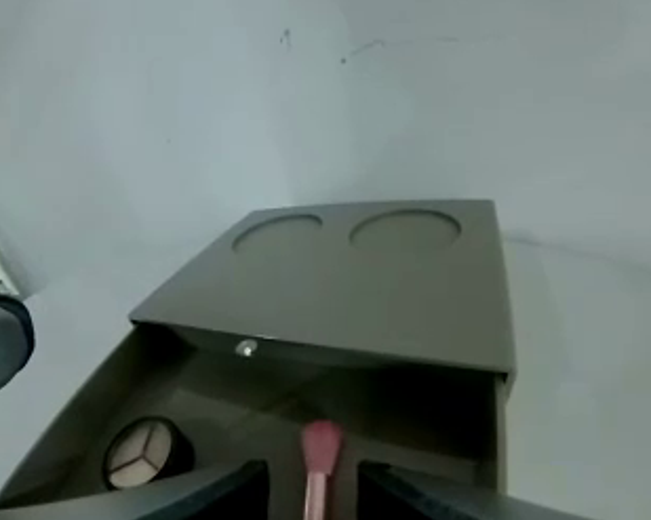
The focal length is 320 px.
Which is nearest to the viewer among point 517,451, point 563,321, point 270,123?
point 517,451

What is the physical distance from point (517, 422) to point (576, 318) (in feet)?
0.321

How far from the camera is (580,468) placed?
4.42 inches

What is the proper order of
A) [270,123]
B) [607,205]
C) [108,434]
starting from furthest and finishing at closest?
[270,123] → [607,205] → [108,434]

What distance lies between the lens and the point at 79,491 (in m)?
0.126

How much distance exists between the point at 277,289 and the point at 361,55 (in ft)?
0.725

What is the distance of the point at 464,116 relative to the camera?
249 mm

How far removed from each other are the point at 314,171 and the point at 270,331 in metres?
0.228

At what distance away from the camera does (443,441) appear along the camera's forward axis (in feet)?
0.411

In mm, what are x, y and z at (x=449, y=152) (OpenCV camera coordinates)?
(110, -97, 269)

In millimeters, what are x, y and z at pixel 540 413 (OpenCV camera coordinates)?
(119, 81, 142)

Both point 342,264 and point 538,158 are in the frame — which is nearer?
point 342,264

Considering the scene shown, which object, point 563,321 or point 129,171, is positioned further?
point 129,171

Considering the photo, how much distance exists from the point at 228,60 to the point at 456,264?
31.2cm

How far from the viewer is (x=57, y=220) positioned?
0.680 m

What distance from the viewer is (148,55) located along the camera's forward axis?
33.9cm

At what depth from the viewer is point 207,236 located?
465mm

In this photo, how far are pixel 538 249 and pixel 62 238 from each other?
40.46 inches

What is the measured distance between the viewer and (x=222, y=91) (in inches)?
13.12

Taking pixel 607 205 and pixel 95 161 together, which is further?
pixel 95 161

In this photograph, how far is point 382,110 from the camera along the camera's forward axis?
27.8cm

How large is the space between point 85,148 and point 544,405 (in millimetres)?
710

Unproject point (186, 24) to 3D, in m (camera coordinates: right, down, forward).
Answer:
(-0.152, -0.269, 0.302)
